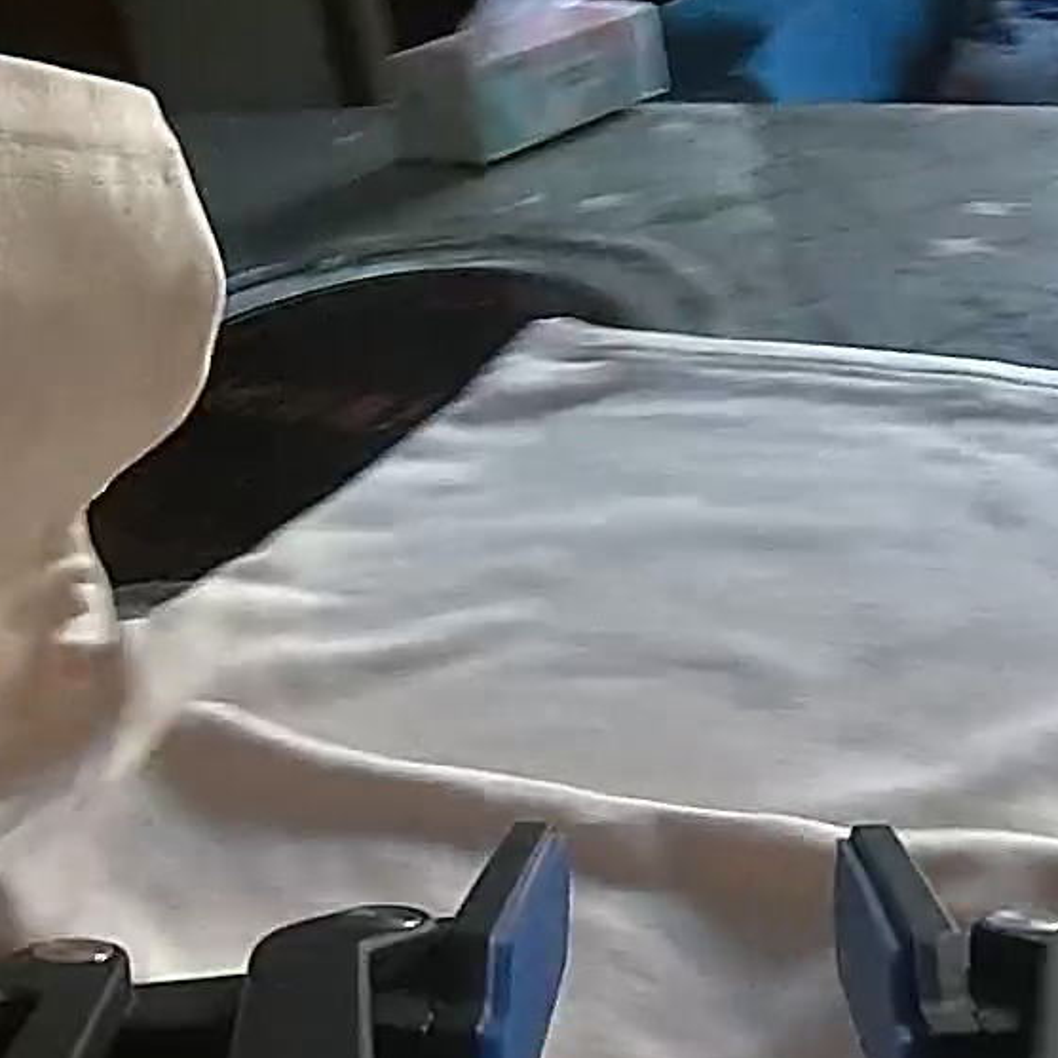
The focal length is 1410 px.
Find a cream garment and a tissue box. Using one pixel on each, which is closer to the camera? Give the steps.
Cream garment: pixel (680, 603), depth: about 33.4 cm
Tissue box: pixel (470, 95), depth: about 67.4 cm
Compare the depths: 33.4 < 67.4
Closer to the camera: cream garment
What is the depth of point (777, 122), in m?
0.682
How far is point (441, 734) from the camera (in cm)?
30.4
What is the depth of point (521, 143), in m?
0.700
